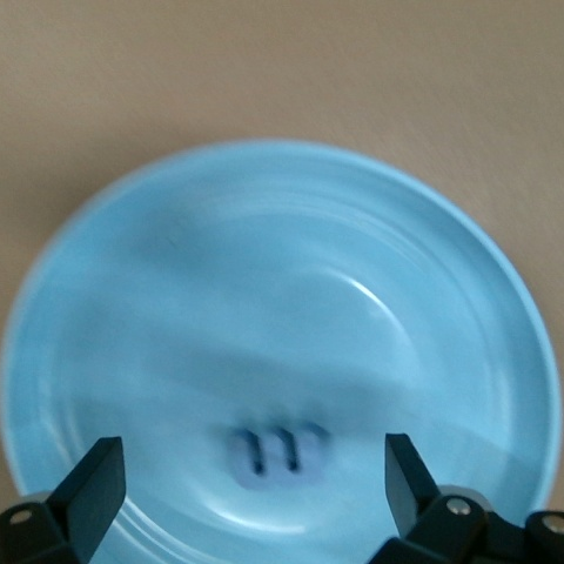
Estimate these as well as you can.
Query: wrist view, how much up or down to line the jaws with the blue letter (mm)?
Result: 8 mm down
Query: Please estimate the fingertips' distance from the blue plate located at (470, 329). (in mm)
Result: Roughly 89 mm
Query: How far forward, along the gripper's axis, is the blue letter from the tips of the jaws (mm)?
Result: Roughly 16 mm
